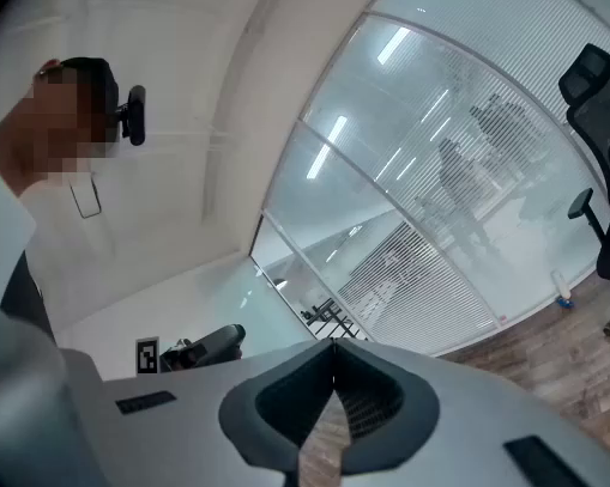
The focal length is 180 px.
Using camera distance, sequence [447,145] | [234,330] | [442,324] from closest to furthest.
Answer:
[234,330], [447,145], [442,324]

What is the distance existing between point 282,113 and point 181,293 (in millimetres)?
2219

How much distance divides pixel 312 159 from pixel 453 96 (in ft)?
3.558

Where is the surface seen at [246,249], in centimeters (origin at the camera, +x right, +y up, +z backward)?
(-83.9, -8.4, -256.7)

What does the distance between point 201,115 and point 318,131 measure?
1420mm

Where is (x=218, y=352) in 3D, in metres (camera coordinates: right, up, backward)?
(-0.131, -0.157, -0.234)

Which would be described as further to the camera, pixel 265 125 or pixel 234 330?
pixel 265 125

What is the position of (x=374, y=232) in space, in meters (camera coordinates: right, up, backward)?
(0.498, 0.080, -1.235)

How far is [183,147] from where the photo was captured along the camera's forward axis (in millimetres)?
1826

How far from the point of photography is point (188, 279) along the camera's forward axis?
6.882 feet

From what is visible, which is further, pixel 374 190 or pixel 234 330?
pixel 374 190

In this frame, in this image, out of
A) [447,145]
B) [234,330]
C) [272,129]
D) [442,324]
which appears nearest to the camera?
[234,330]

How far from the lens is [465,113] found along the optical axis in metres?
0.616

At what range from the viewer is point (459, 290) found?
0.901 metres

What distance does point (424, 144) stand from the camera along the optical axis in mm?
831

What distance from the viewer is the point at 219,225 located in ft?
9.177

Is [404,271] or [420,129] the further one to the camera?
[404,271]

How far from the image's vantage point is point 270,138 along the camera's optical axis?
1640mm

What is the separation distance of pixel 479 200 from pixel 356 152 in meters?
0.840

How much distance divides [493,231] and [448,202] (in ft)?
1.024

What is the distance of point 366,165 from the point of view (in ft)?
3.702

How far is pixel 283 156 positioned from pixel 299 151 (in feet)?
0.670

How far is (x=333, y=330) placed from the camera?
289.2 centimetres
